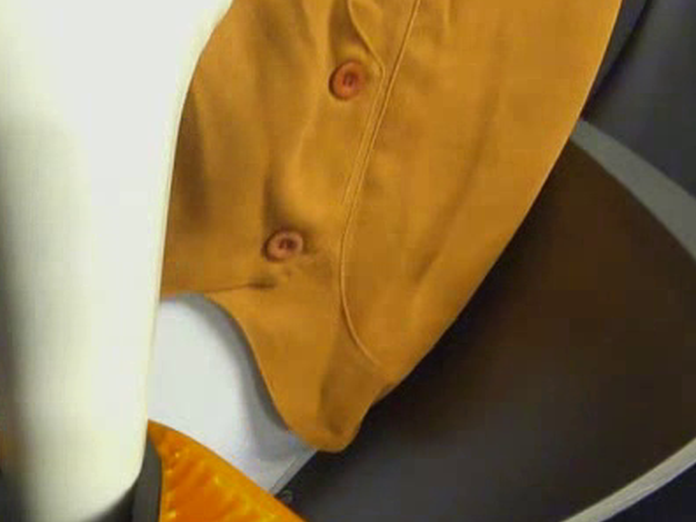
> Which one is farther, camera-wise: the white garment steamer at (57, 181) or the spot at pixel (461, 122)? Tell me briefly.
The spot at pixel (461, 122) is more distant.
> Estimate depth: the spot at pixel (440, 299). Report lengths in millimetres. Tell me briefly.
That's 278 mm.
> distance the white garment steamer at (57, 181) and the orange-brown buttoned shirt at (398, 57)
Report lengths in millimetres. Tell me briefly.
roughly 150 mm
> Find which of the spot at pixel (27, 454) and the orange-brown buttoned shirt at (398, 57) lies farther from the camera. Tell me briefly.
The orange-brown buttoned shirt at (398, 57), by depth.
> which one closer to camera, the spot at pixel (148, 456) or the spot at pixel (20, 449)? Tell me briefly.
It looks like the spot at pixel (20, 449) is nearer.
